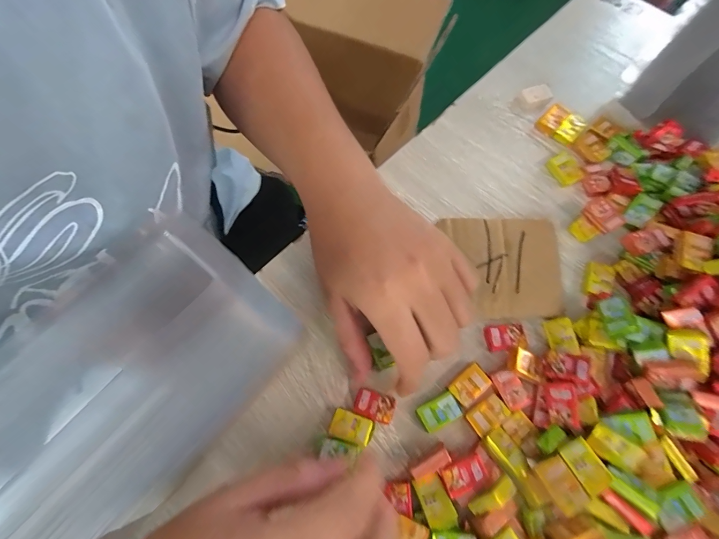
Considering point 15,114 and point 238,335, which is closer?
point 15,114

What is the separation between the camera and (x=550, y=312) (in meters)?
0.253

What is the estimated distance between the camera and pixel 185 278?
0.258m

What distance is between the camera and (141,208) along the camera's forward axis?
0.253 metres

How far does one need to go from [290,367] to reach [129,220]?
0.155m

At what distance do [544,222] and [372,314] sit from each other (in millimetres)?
172

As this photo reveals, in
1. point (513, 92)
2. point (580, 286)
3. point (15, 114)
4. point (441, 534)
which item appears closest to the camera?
point (15, 114)

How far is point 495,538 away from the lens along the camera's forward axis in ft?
0.621

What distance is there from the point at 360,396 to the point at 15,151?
23.5 centimetres

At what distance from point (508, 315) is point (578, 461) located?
0.094 meters

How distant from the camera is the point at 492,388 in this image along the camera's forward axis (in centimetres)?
23.2

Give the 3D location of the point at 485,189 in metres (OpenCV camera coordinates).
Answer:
(0.105, -0.067, 0.291)

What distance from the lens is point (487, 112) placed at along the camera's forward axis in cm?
31.5

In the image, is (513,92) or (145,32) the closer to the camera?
(145,32)

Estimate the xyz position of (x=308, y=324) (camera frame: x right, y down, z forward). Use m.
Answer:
(-0.037, 0.040, 0.253)

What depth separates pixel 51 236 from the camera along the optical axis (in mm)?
210

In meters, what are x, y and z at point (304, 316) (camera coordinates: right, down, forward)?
(-0.041, 0.035, 0.255)

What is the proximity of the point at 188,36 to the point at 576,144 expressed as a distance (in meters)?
0.317

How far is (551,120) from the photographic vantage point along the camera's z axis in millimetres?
303

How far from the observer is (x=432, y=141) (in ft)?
1.010

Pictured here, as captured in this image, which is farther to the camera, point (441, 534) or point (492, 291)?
point (492, 291)

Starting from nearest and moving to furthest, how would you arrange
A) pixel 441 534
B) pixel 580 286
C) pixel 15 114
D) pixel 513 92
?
pixel 15 114, pixel 441 534, pixel 580 286, pixel 513 92

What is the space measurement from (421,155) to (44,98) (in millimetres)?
248
